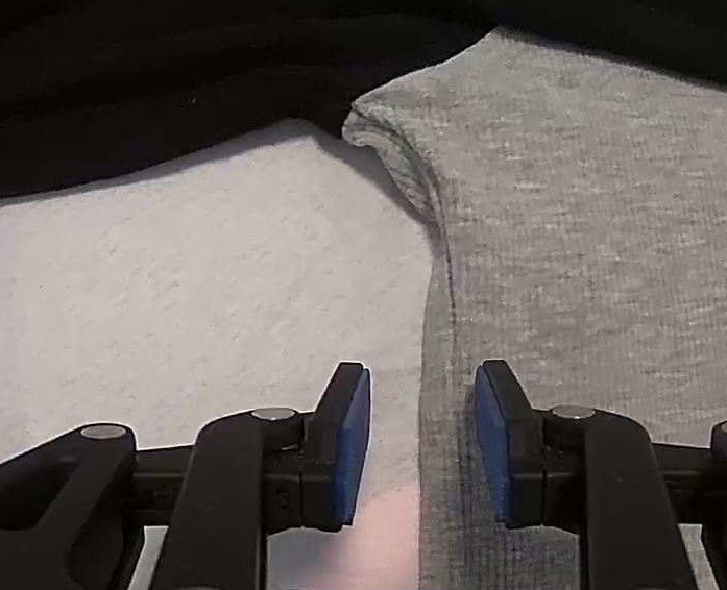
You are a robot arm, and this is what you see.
Q: camera to point (x=562, y=117) distance pls
(in inches)
A: Roughly 8.2 in from the viewpoint.
Q: For this image, determine the depth of point (x=679, y=328). (in inches)
A: It's about 7.7 in away.
Q: depth of point (x=602, y=172)
(in inches)
A: 8.0 in.
Q: Tell me the distance from the viewpoint to point (x=365, y=308). (in inches)
A: The depth is 7.6 in.
Q: Work out how far point (x=513, y=292) is from the camera's viewpoint. (in inches)
A: About 7.6 in from the camera.
Q: Quick one: depth of point (x=697, y=322) in inches?
A: About 7.7 in.
Q: How far are point (x=602, y=172) and point (x=365, y=308) from each other in inches?
A: Straight line: 2.9 in.
